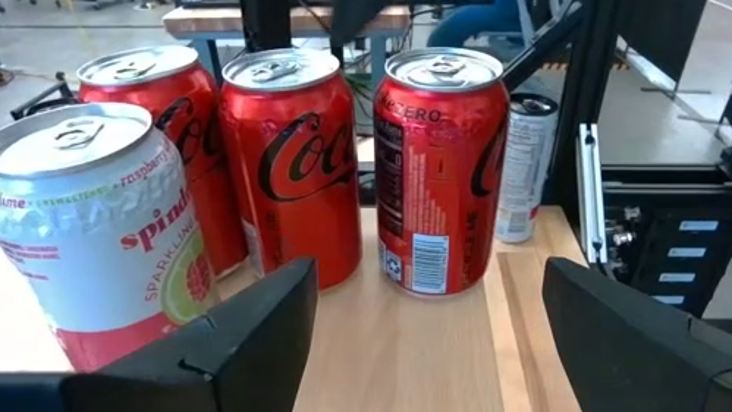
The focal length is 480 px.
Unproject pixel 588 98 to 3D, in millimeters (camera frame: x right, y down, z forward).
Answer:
(242, -116, 499)

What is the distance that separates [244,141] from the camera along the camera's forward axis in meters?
0.217

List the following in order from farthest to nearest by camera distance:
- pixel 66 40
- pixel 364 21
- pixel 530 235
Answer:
pixel 66 40, pixel 530 235, pixel 364 21

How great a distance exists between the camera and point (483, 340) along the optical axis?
23.9 cm

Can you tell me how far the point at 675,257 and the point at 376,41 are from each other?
1.212 metres

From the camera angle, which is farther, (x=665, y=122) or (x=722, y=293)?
(x=665, y=122)

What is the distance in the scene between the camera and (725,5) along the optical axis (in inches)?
154.14

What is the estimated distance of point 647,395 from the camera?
0.227 ft

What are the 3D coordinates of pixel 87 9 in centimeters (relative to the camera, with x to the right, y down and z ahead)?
(-284.7, -201.5, 495.9)

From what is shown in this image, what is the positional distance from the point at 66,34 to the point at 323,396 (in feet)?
16.508

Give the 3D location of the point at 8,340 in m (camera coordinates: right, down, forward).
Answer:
(-0.322, 0.122, 0.446)

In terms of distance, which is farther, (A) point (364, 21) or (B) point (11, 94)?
(B) point (11, 94)

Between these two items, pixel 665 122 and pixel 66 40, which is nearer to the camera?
pixel 665 122

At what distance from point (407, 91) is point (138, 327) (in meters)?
0.144

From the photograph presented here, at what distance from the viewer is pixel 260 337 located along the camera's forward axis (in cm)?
7.2

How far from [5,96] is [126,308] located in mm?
4091

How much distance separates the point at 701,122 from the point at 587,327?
10.722 feet

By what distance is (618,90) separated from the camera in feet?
10.192

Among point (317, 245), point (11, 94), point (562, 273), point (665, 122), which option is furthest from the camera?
point (11, 94)

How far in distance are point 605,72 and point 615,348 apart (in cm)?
48.5

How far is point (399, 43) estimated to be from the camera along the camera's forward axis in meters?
1.611

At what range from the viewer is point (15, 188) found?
0.156 m

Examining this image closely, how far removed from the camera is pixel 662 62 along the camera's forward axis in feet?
10.450
